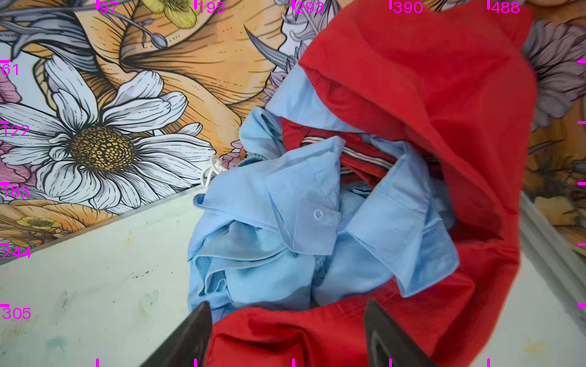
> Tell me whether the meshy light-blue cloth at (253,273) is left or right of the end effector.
left
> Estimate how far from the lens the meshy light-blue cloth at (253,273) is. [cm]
21.8 cm
